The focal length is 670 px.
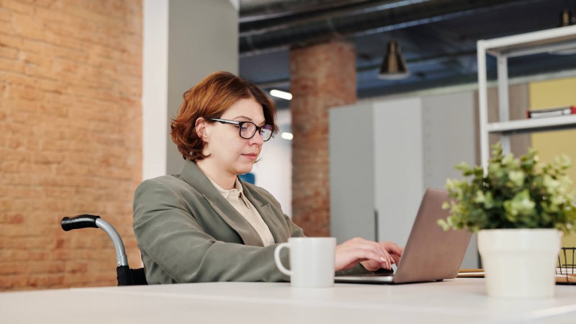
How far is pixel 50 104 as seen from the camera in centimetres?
392

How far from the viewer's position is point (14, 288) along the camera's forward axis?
369 cm

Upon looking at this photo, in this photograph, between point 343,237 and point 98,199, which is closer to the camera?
point 98,199

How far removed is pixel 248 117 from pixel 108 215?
92.6 inches

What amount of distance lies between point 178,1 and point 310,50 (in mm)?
3636

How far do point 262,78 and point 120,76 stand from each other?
7.18 m

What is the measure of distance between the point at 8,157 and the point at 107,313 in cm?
318

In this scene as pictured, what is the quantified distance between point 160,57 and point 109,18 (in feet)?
1.32

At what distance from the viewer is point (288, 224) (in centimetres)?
234

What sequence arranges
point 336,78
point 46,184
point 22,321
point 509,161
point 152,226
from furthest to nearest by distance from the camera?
point 336,78
point 46,184
point 152,226
point 509,161
point 22,321

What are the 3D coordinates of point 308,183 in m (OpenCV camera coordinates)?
(0.23, 0.24, 7.48)

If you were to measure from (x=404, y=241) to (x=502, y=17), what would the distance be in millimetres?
3763

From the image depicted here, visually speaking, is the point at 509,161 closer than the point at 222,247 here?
Yes

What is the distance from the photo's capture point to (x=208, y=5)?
4.65 m

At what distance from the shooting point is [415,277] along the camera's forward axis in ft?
4.57

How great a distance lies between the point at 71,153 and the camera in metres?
4.02

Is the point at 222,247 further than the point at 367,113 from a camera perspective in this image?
No

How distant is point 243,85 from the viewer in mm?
2166

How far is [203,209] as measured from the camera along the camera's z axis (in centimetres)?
183

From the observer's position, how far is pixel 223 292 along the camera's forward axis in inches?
44.1

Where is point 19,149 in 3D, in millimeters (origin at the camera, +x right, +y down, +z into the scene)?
(-1491, -67, 3746)

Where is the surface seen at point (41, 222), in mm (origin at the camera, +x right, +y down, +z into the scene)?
(-1404, 345, 3842)

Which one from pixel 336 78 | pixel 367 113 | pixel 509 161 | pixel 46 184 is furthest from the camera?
pixel 336 78
